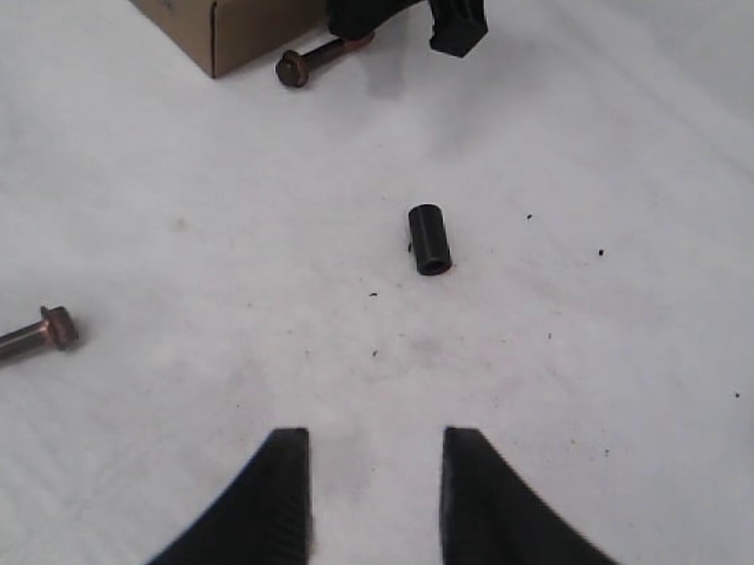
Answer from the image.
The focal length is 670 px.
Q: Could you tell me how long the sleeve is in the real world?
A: Roughly 3.7cm.
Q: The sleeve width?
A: Roughly 1.9cm.
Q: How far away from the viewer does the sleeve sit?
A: Roughly 33.9cm.
